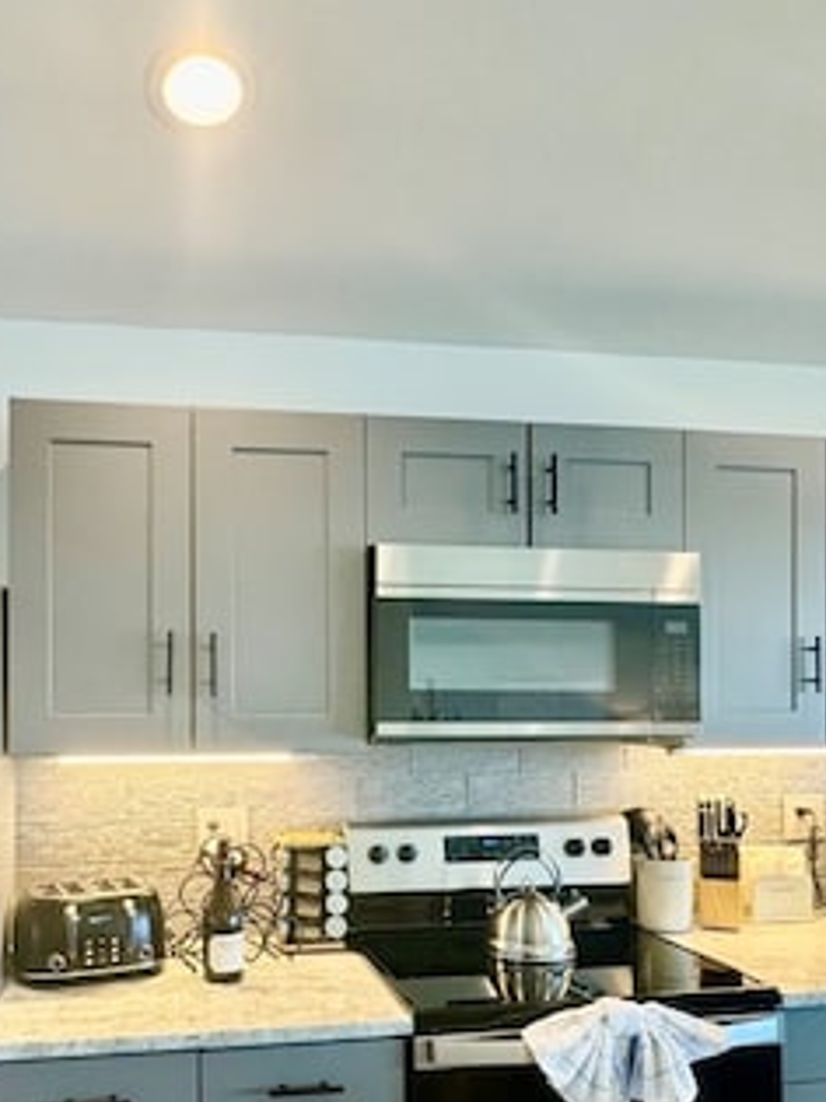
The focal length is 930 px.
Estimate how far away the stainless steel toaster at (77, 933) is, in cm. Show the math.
Edge pixels: (10, 936), (166, 930)
Actual span: about 34.7 cm
Span in the image = sqrt((166 - 10)^2 + (936 - 930)^2) = 156 px
Depth = focal length * actual span / span in the image = 930 * 34.7 / 156 = 206.9 cm
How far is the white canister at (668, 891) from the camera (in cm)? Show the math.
Edge pixels: (664, 859), (664, 935)
Actual span: about 19.7 cm
Span in the image = 935 - 859 = 76 px
Depth = focal length * actual span / span in the image = 930 * 19.7 / 76 = 241.1 cm
